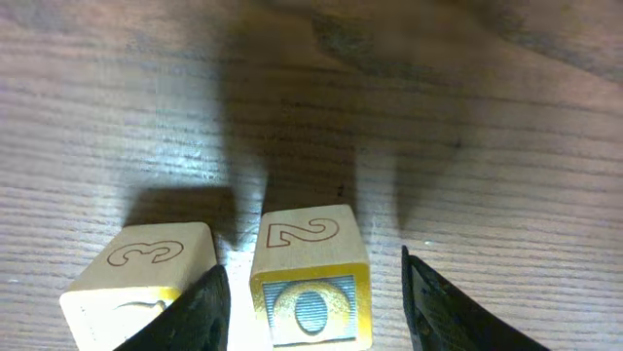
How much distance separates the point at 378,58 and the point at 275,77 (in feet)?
0.094

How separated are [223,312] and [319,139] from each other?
0.185ft

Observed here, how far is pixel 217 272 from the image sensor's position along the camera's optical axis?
86mm

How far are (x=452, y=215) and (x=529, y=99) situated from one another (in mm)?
42

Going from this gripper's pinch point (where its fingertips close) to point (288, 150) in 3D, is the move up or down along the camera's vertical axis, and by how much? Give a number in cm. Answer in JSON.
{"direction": "up", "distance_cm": 4.2}

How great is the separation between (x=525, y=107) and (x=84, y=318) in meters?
0.133

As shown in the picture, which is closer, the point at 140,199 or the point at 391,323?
the point at 140,199

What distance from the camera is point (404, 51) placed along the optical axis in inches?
3.41

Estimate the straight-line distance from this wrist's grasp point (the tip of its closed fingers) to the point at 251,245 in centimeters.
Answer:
2.5

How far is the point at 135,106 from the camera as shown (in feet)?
0.292

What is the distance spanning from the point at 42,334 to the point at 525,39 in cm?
18.8

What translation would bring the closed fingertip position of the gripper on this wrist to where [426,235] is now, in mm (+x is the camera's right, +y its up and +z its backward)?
(41, 14, -13)

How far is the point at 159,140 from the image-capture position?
93 millimetres

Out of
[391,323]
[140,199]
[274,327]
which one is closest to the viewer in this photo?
[274,327]

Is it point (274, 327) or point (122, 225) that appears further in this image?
point (122, 225)

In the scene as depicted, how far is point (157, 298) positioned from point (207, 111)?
0.051 m

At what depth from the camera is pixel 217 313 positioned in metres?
0.083

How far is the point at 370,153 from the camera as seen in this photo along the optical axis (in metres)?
0.097

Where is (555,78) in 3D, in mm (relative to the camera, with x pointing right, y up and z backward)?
(72, 28, -91)

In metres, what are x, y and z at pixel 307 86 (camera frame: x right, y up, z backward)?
(0.000, 0.025, -0.089)

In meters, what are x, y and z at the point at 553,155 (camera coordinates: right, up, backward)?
(0.078, 0.006, -0.100)

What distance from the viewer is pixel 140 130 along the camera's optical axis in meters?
0.091

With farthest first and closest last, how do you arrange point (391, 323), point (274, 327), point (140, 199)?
point (391, 323)
point (140, 199)
point (274, 327)

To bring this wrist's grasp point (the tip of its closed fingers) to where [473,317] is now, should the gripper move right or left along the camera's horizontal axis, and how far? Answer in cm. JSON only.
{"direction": "right", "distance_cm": 3.2}

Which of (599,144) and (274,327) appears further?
(599,144)

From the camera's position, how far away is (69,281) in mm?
108

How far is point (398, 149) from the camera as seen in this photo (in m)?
0.097
